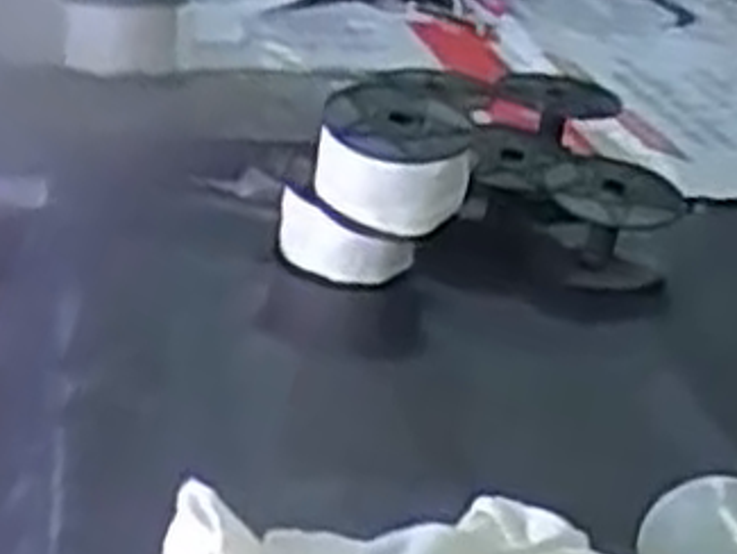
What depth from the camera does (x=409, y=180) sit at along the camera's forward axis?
0.924 m

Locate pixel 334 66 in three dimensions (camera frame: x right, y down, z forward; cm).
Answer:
(-3.1, -18.8, 139.9)

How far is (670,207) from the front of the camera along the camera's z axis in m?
1.066

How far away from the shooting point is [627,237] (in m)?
1.014

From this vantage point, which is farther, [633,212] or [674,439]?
[633,212]

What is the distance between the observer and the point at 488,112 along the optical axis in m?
1.116

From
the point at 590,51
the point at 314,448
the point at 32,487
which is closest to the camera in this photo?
the point at 32,487

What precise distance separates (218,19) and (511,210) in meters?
0.634

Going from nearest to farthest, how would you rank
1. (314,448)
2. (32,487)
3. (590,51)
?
(32,487) < (314,448) < (590,51)

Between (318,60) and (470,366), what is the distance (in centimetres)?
56.1

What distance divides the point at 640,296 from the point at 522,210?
0.105 meters

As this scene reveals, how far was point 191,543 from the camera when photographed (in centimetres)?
58.8

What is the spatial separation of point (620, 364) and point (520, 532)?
0.265 metres

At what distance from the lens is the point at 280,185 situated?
3.356ft

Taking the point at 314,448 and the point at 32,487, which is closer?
the point at 32,487

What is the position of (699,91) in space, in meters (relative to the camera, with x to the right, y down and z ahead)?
(0.339, -0.188, 1.590)

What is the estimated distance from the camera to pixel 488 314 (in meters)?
0.963

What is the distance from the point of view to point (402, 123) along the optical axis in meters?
0.950

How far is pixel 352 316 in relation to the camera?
3.286ft

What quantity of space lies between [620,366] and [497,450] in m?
0.090

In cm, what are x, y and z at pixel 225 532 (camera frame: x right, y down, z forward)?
(-5.4, 9.7, 57.8)

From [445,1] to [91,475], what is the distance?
924 millimetres

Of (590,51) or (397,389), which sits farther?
(590,51)
